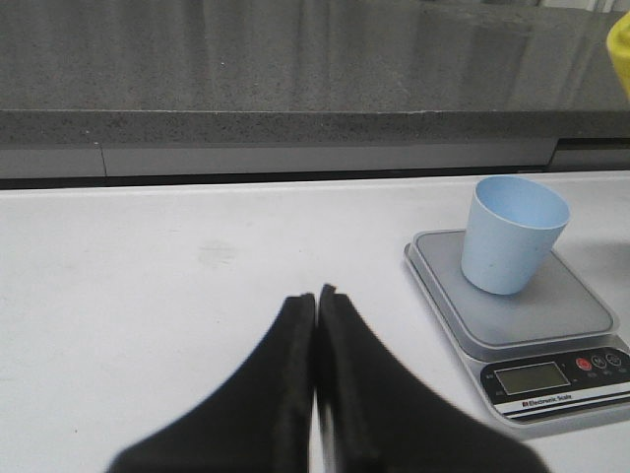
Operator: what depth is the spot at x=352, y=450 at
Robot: Approx. 0.060 metres.
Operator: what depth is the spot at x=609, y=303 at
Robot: Approx. 0.472 metres.
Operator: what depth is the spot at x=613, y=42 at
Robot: Approx. 0.371 metres.
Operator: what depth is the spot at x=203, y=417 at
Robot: Approx. 0.066 metres.
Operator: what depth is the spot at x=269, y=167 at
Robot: Approx. 0.601 metres.
